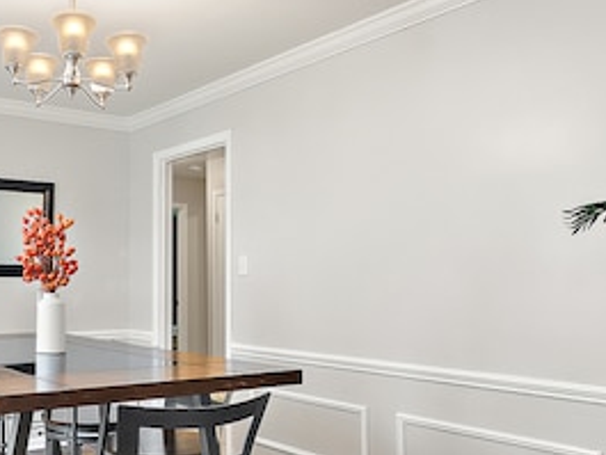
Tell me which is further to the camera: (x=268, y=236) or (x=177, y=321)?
(x=177, y=321)

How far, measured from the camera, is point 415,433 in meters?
3.38

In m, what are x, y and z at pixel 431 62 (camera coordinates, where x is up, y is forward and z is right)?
(0.75, 3.52, 0.56)

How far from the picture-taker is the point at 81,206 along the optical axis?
5121 millimetres

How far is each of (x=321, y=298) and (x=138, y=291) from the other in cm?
198

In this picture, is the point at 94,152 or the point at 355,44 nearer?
the point at 355,44

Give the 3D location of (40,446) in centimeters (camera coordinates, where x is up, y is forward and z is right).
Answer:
(-164, 480, -195)

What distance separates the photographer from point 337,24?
377 cm

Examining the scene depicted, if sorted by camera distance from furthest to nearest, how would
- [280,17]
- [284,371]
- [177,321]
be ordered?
1. [177,321]
2. [280,17]
3. [284,371]

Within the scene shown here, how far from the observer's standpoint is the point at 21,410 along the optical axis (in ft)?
4.97

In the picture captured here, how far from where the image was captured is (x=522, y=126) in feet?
10.4

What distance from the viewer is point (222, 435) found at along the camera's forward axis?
348 cm

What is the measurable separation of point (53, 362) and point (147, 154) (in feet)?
10.9

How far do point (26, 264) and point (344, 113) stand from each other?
2079 mm

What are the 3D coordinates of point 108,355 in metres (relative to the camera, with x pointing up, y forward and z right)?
(-0.46, 2.40, -0.70)

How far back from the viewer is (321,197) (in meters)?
3.95

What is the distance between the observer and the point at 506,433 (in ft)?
10.1

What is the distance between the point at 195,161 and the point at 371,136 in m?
2.27

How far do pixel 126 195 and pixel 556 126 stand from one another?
3.34m

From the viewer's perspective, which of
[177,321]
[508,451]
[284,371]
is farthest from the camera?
[177,321]

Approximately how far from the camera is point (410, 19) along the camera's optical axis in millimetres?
3586

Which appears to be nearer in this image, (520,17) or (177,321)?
(520,17)

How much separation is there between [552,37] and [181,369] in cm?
206
